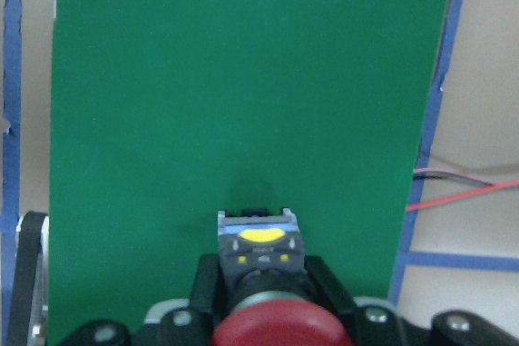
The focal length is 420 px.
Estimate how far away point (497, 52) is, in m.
0.236
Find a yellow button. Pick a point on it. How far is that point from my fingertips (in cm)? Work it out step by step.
Where the fingertips would meet: at (262, 283), depth ≈ 16.0 cm
Yellow button: at (258, 236), depth ≈ 13.8 cm
Ahead = object depth - fingertip depth = 13.8 - 16.0 = -2.2 cm
Right of the fingertips ≈ -0.3 cm
Down from the fingertips ≈ -2.4 cm
Total distance = √(ahead² + right² + down²) = √((-2.2)² + (-0.3)² + (-2.4)²) = 3.3 cm
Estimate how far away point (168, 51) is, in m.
0.157
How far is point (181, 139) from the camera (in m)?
0.164
